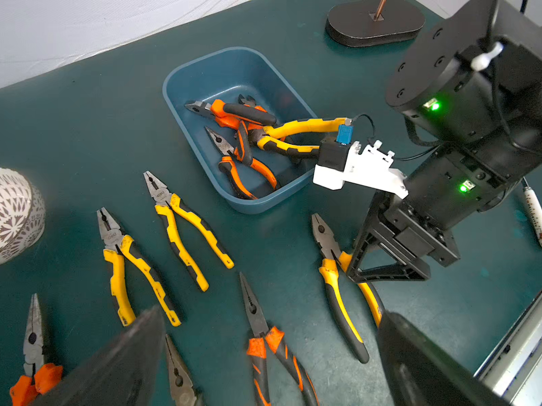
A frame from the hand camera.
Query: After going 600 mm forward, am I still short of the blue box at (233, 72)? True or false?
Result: false
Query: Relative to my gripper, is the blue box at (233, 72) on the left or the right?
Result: left
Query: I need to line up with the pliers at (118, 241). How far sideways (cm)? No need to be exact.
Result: 19 cm left
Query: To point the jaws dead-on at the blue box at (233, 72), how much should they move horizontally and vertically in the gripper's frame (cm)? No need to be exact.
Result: 7 cm left / 9 cm up
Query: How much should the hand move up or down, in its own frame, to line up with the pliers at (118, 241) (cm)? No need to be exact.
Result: 9 cm down
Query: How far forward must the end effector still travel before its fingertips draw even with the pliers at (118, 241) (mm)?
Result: approx. 168 mm
